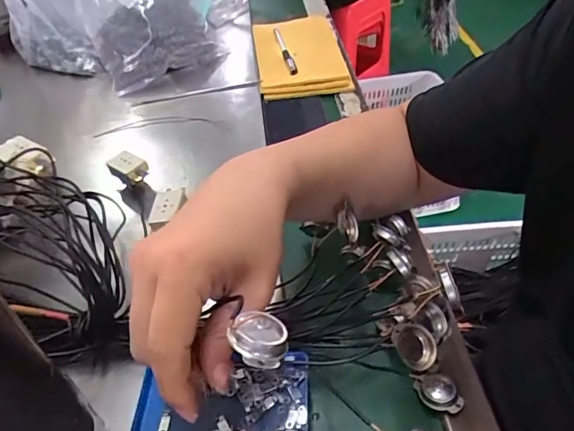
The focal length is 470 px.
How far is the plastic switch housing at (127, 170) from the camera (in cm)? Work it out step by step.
Edge pixels: (112, 157), (142, 181)
True span parallel to the image plane ≈ 3.8 cm
Span in pixels = √((142 - 112)² + (181 - 157)²) = 38 px
Distance = focal length · true span / span in pixels = 470 · 3.8 / 38 = 47.0 cm
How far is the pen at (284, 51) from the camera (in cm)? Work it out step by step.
Edge pixels: (273, 29), (295, 74)
True span parallel to the image plane ≈ 7.7 cm
Span in pixels = √((295 - 273)² + (74 - 29)²) = 50 px
Distance = focal length · true span / span in pixels = 470 · 7.7 / 50 = 72.4 cm
